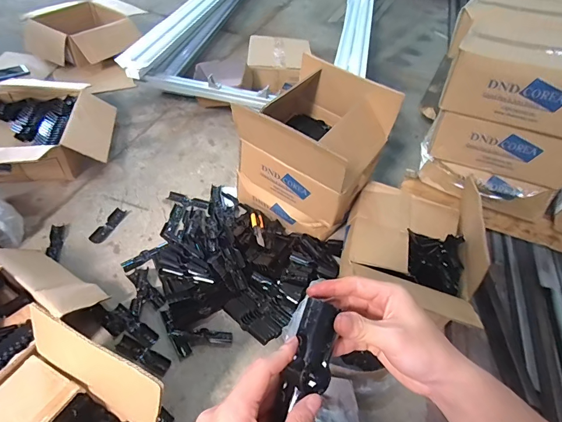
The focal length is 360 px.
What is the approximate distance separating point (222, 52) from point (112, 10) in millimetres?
547

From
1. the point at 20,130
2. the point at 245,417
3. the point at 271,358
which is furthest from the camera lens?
the point at 20,130

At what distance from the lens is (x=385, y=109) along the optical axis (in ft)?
3.085

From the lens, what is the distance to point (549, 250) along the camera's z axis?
1008mm

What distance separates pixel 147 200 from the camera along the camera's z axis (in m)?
1.112

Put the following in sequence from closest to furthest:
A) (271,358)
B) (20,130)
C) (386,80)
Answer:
(271,358)
(20,130)
(386,80)

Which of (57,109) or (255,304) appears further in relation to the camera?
(57,109)

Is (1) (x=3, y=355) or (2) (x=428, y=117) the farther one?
(2) (x=428, y=117)

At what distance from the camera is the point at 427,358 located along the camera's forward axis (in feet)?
1.040

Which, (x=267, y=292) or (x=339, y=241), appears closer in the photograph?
(x=267, y=292)

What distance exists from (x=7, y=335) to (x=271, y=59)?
1.303 metres

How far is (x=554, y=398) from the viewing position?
77.7 cm

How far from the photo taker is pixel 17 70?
1.527 metres

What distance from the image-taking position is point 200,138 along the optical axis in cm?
133.5

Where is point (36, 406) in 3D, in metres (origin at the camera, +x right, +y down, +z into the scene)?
(-0.382, 0.306, 0.570)

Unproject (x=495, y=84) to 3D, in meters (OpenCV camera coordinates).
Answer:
(0.444, -0.263, 0.753)

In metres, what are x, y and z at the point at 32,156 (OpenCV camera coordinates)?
(-0.681, -0.150, 0.999)

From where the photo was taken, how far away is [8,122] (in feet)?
3.822

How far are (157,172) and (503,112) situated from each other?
39.00 inches

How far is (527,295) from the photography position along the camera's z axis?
94.1cm

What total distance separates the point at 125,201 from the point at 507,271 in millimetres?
1121

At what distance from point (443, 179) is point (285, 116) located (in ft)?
1.598

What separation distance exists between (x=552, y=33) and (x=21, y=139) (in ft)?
4.824
